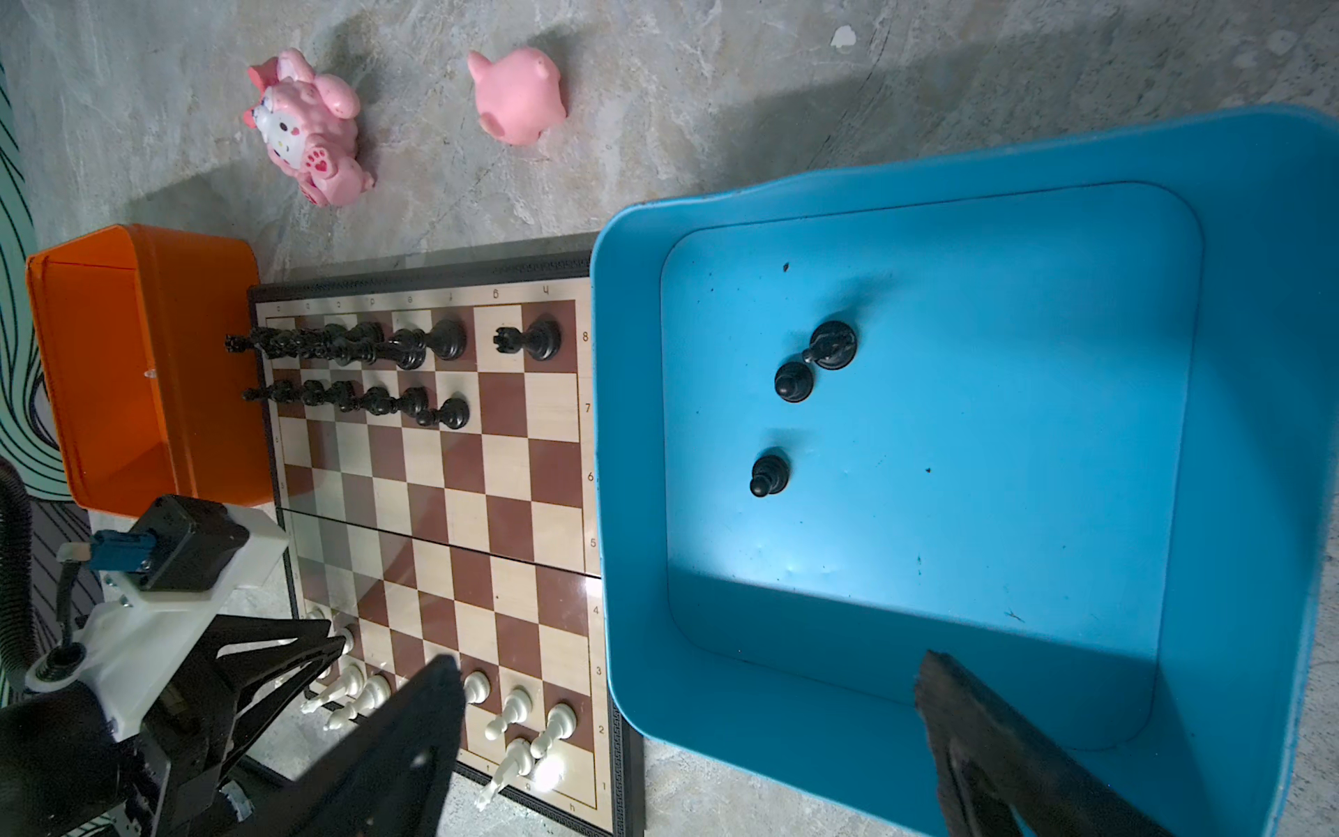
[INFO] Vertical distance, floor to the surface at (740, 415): 0 millimetres
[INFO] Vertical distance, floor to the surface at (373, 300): 16 millimetres
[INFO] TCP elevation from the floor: 120 millimetres
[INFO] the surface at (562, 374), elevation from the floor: 16 millimetres
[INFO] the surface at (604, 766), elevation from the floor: 17 millimetres
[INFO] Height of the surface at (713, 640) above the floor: 0 millimetres
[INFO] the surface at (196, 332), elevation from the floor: 39 millimetres
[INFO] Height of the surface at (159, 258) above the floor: 50 millimetres
